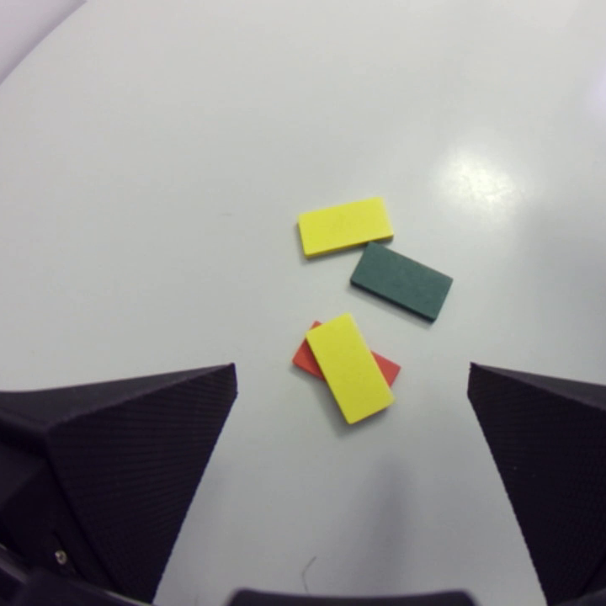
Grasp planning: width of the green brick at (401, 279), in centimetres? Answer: around 2.2 centimetres
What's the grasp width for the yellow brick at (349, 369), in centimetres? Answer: around 2.1 centimetres
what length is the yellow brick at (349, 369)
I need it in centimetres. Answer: around 4.2 centimetres
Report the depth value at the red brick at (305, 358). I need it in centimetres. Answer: around 15.9 centimetres
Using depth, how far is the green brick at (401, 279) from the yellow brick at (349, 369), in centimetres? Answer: around 4.5 centimetres
